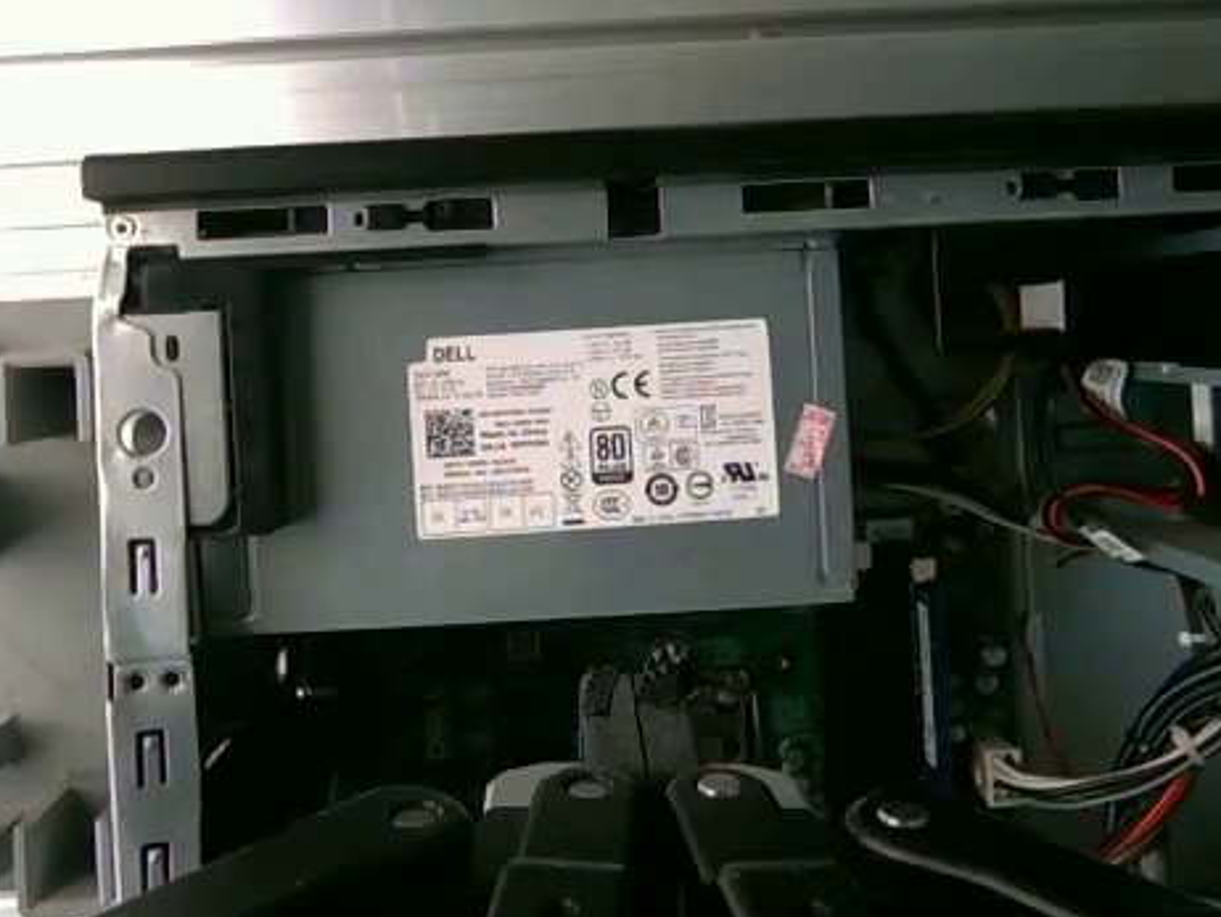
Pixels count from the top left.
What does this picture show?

A robot gripper reaches into an open desktop computer case that holds a grey Dell unit with a white label, circuit boards and coloured wires.

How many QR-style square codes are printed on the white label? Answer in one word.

One

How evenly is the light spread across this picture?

It is uneven, with a bright area along the top and deep shadow in the lower parts of the case.

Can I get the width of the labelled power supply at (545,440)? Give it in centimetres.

7.7 centimetres.

